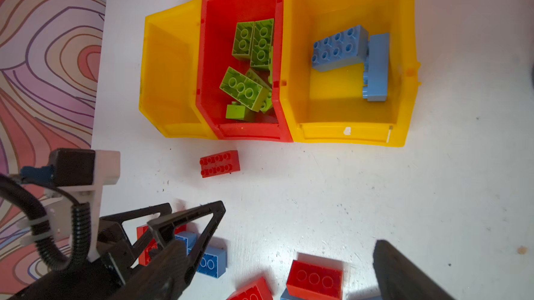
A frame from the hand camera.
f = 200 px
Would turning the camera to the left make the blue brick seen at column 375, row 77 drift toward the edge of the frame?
Yes.
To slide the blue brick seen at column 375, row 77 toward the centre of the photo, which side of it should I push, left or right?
Right.
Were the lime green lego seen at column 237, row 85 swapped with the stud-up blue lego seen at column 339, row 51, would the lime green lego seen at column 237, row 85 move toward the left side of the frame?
No.
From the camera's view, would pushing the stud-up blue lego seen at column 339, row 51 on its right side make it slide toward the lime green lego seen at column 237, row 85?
Yes.
